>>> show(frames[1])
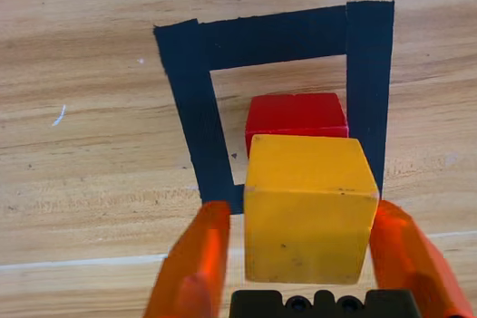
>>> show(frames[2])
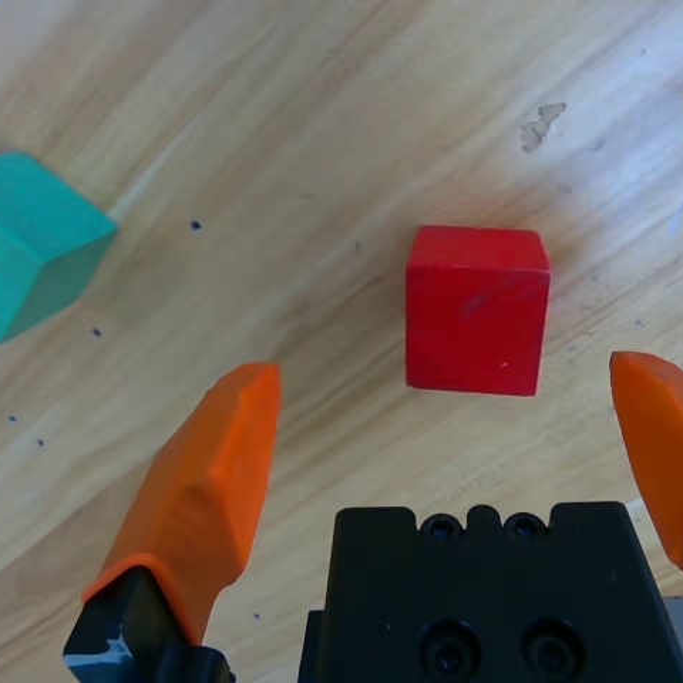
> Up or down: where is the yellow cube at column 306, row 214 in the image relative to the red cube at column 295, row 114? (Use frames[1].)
Down.
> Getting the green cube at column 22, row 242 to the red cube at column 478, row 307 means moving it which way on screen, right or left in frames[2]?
Right.
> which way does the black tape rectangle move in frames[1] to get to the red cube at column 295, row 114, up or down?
Down.
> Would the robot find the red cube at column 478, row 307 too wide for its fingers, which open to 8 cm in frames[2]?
No.
